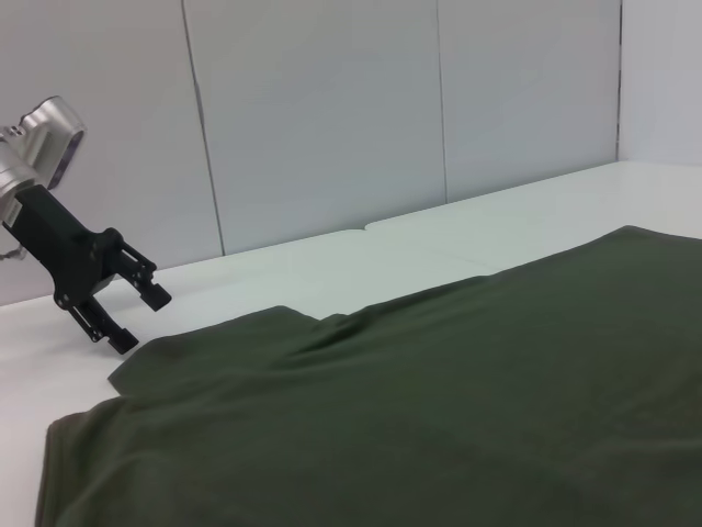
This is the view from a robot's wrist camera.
Depth comparison between the surface at 161,190 and the surface at 493,412: which is farther?
(A) the surface at 161,190
(B) the surface at 493,412
-> A
quick check: the surface at 342,471 or the surface at 158,55 closer to cam?
(A) the surface at 342,471
(B) the surface at 158,55
-> A
What distance is the surface at 275,245 from the camera at?
(A) 145.1 cm
(B) 94.5 cm
-> B
Depth to the surface at 137,148, please.
(A) 46.0 cm
(B) 151.9 cm
(C) 276.2 cm
(D) 83.6 cm
-> D
